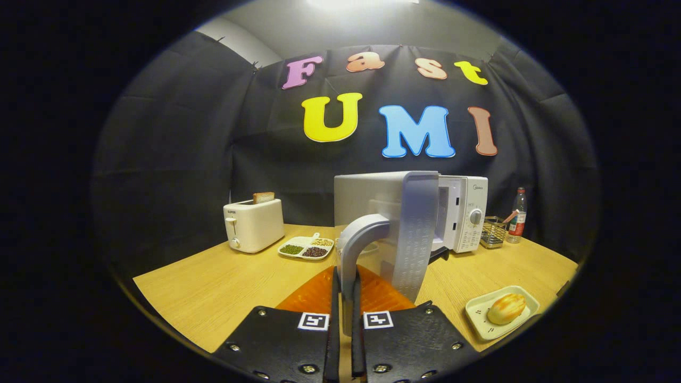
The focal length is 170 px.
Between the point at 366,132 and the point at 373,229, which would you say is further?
the point at 366,132

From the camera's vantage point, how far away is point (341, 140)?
0.762m

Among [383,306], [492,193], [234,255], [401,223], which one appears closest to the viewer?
[383,306]

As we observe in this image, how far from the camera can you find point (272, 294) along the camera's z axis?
276mm

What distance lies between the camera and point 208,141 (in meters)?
0.650

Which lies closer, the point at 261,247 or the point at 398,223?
the point at 398,223

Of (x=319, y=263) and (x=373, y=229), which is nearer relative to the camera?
(x=373, y=229)

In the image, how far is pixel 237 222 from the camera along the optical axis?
1.424ft

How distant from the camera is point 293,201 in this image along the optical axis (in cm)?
82.7

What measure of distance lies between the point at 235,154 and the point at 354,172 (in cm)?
70.2

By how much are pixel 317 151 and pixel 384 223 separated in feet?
2.429

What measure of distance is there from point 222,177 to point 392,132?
0.920 meters

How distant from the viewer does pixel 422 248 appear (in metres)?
0.110

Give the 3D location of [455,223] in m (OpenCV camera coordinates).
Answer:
(0.306, 0.081, 0.409)

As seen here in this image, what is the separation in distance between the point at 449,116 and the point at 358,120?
0.447 meters

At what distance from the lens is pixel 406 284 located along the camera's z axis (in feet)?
0.375

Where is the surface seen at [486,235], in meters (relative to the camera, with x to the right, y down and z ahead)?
(0.510, 0.154, 0.463)

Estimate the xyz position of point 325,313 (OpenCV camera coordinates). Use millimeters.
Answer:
(-10, 70, 73)

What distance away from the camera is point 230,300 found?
0.735 ft

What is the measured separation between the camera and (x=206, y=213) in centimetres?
68.4

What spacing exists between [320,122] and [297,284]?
2.571ft

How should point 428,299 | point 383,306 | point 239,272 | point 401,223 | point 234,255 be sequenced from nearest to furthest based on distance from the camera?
point 383,306 < point 401,223 < point 428,299 < point 239,272 < point 234,255

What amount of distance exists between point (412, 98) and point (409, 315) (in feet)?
2.998
